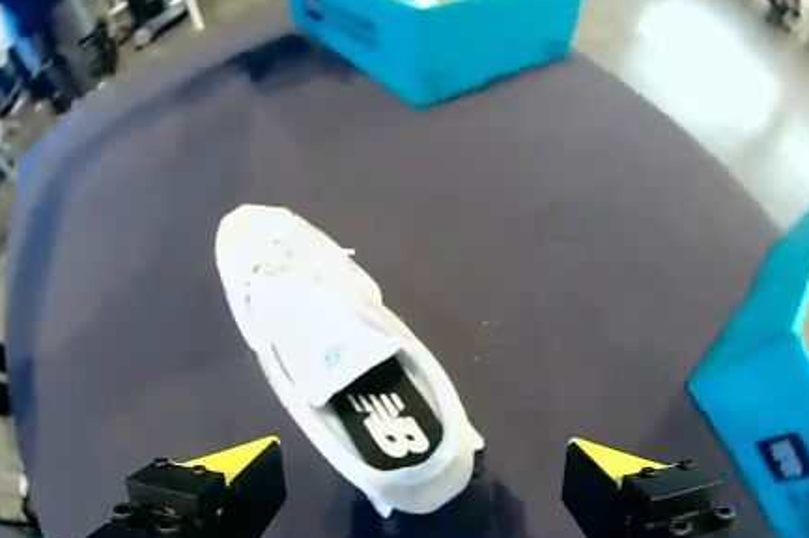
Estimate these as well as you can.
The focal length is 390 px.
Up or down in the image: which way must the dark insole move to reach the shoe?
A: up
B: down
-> A
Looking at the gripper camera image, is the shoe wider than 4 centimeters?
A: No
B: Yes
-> B
